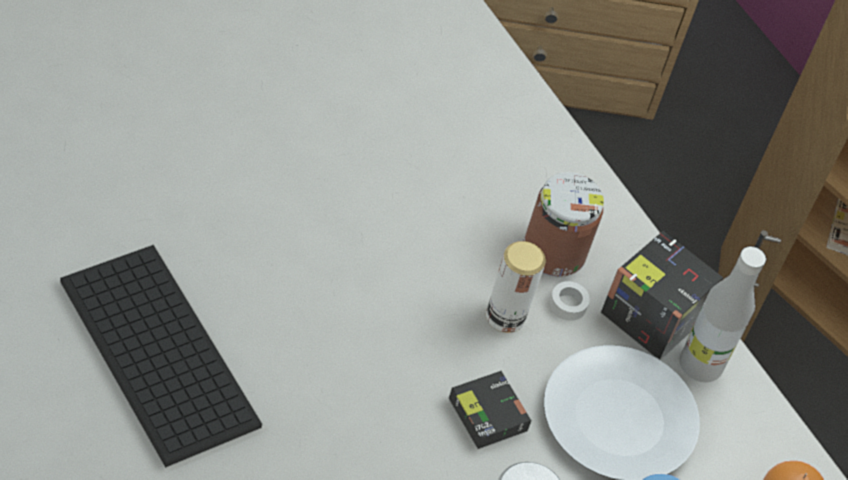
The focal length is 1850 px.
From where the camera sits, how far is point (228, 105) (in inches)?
101.20

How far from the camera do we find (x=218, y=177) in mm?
2489

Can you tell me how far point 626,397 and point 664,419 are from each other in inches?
2.19

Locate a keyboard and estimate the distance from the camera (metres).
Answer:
(160, 355), 2.280 metres

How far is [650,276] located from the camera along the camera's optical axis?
2374 mm

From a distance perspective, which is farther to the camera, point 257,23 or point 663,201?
point 663,201

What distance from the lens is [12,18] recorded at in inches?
102.65

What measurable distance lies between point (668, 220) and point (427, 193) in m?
1.259

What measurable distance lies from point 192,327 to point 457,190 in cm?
44.2

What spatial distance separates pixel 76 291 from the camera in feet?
7.618

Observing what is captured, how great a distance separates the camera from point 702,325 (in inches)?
92.00

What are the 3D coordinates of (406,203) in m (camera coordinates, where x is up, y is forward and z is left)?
(0.050, 2.512, 0.024)

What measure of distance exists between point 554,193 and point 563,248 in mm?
75

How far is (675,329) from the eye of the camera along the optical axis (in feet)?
7.763

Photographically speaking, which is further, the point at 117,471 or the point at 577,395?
the point at 577,395

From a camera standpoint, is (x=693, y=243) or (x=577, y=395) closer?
(x=577, y=395)

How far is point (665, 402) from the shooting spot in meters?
2.367

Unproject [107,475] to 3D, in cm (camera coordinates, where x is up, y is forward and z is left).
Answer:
(-27.8, 218.5, 37.4)
